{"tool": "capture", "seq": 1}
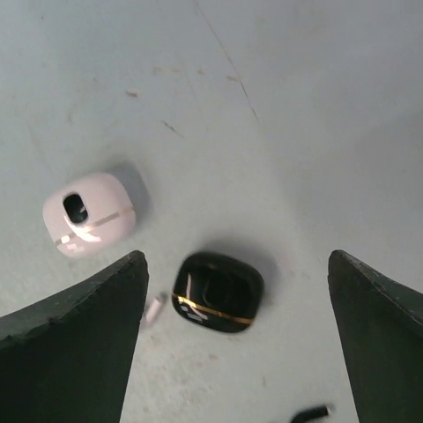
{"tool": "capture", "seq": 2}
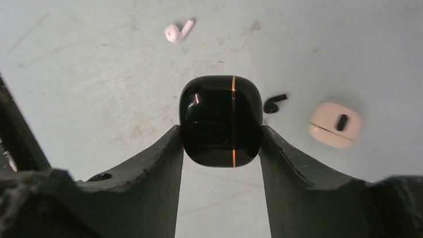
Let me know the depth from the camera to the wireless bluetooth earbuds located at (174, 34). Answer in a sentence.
The wireless bluetooth earbuds located at (174, 34) are at a depth of 246 millimetres.
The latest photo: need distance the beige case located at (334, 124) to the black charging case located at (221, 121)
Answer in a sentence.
distance from the beige case located at (334, 124) to the black charging case located at (221, 121) is roughly 180 millimetres
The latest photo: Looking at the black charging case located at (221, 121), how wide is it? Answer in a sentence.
The breadth of the black charging case located at (221, 121) is about 44 millimetres.
